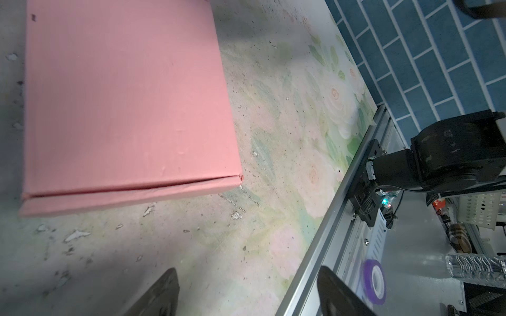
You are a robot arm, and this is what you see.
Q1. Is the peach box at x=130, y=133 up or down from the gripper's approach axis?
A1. In gripper coordinates, the vertical direction toward the peach box at x=130, y=133 is up.

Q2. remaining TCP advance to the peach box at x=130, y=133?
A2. Estimated 3 cm.

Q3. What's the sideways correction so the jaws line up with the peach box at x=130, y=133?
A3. 6 cm to the left to line up with the peach box at x=130, y=133.

